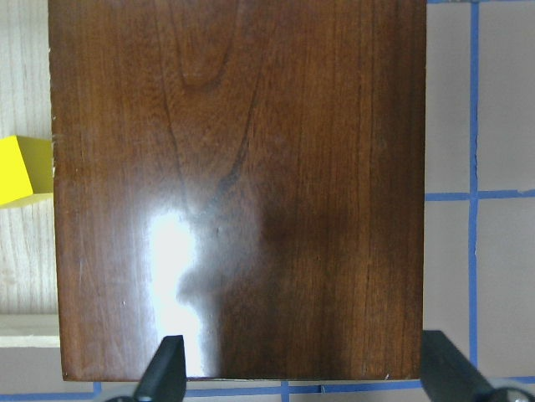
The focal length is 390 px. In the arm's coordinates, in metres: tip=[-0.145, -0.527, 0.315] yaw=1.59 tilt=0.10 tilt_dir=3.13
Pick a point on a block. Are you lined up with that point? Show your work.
Block: at (25, 155)
Spot straight below the gripper: (288, 281)
Error right in the image ≈ -0.209 m
Error up in the image ≈ 0.097 m
Image right, in the arm's axes = (cos(yaw), sin(yaw)) = (cos(1.59), sin(1.59)) = (-0.019, 1.000)
Image up, in the arm's axes = (-sin(yaw), cos(yaw)) = (-1.000, -0.019)
Move = error right × image right + error up × image up = -0.209 × (-0.019, 1.000) + 0.097 × (-1.000, -0.019) = (-0.093, -0.211) m
Target = tip + move = (-0.145, -0.527) + (-0.093, -0.211) = (-0.238, -0.738) m
Length of the move = √((-0.093)² + (-0.211)²) = 0.231 m
Lined up (within 0.02 m)? 0.231 ≥ 0.02, so no
